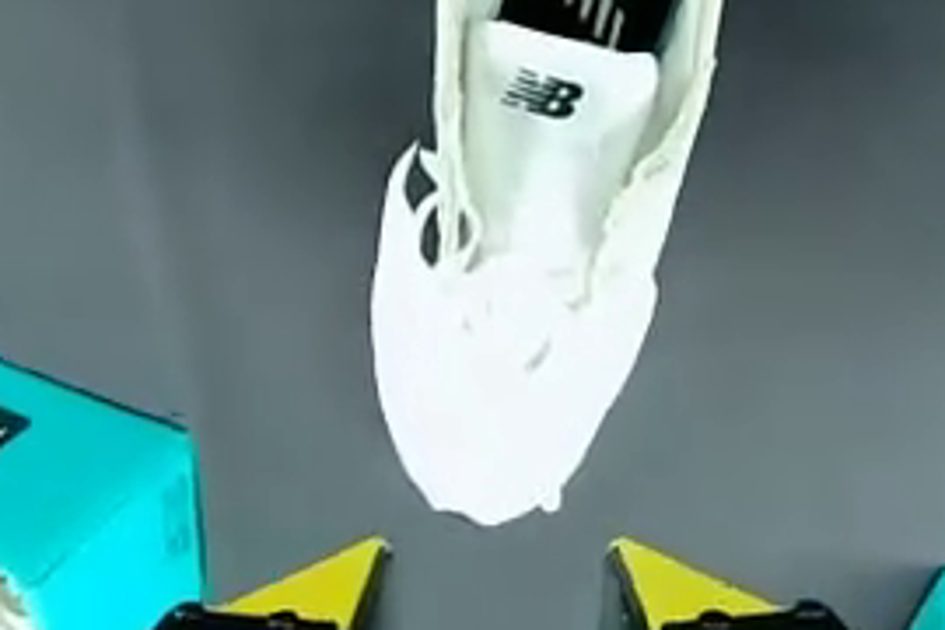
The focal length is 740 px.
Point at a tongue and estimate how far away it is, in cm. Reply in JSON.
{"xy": [558, 110], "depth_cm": 20.0}
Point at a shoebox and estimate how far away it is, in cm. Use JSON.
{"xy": [36, 509], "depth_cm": 27.7}
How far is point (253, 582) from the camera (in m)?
0.384
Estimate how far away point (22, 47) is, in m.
0.326
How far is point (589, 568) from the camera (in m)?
0.343
